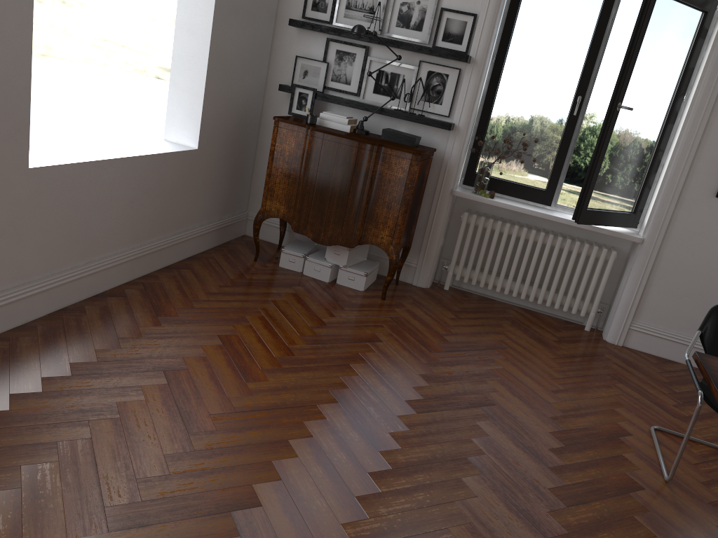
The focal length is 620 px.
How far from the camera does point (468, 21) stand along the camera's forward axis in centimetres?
483

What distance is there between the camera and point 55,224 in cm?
350

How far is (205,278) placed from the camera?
4.66 meters

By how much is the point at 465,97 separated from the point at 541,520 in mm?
3376

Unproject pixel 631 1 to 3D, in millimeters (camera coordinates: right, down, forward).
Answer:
(3229, -3340, 7369)

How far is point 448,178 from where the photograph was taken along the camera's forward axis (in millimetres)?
5192

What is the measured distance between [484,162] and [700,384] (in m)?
2.48

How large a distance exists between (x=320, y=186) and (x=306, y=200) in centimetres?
17

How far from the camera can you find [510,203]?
514 cm

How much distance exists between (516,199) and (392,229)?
127 cm

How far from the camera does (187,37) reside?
4498 millimetres

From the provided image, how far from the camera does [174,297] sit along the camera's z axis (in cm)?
422

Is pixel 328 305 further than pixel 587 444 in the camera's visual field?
Yes

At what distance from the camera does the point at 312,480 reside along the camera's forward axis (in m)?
2.70

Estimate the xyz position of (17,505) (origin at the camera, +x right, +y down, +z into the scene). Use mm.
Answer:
(-1226, 802, 2235)

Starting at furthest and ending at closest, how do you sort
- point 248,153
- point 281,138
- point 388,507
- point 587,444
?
point 248,153, point 281,138, point 587,444, point 388,507

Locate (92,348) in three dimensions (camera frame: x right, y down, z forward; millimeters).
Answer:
(-1443, 358, 3371)

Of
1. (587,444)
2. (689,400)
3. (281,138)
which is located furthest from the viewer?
(281,138)

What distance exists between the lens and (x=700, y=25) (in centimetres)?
459

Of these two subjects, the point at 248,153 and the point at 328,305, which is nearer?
the point at 328,305

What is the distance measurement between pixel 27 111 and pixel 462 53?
10.5ft

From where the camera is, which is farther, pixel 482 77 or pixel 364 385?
pixel 482 77

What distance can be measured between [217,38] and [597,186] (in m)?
3.03
